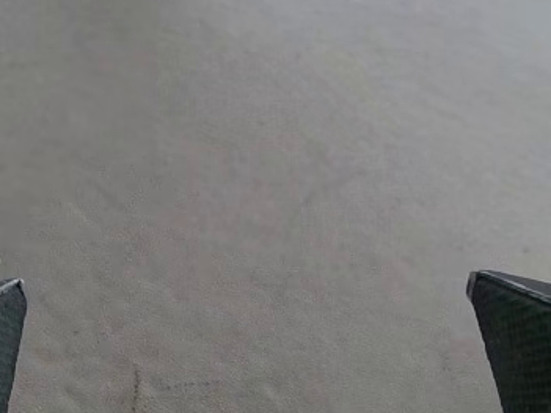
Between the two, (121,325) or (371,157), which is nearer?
(121,325)

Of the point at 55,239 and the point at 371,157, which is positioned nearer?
the point at 55,239

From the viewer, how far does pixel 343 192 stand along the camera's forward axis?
0.182 metres

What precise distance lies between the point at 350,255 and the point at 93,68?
0.092 meters

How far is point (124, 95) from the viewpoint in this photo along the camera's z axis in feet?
0.584

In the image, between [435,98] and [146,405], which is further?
[435,98]

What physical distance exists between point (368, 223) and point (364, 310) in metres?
0.027

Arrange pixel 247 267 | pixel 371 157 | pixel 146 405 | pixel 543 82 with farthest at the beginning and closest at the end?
pixel 543 82
pixel 371 157
pixel 247 267
pixel 146 405

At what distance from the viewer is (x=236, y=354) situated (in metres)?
0.143

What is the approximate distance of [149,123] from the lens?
17.4cm

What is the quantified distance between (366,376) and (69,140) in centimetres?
9.7

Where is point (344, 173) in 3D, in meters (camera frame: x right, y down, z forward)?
(0.020, -0.010, 0.186)

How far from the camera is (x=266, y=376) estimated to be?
142 millimetres

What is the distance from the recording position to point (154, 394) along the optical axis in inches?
5.19

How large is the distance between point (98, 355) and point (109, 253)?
0.086 ft

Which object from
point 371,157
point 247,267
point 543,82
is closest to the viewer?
point 247,267

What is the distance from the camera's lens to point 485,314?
104 millimetres

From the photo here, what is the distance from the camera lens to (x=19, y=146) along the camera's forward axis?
15.6cm

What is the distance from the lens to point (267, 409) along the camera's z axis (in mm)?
138

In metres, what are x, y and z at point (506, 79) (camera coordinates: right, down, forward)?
(0.080, -0.045, 0.231)

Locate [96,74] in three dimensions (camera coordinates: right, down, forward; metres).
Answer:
(-0.053, -0.039, 0.179)
